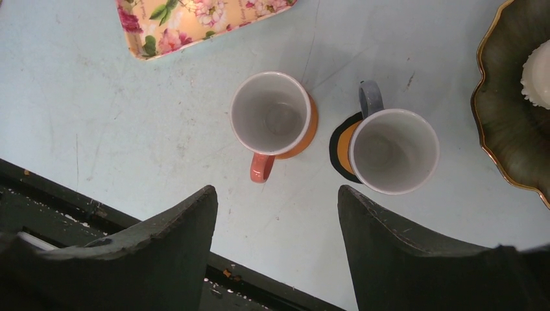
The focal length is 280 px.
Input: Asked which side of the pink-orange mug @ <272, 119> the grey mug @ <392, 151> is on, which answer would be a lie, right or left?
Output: left
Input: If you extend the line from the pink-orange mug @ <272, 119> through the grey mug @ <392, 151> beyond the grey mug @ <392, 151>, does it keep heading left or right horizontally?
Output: right
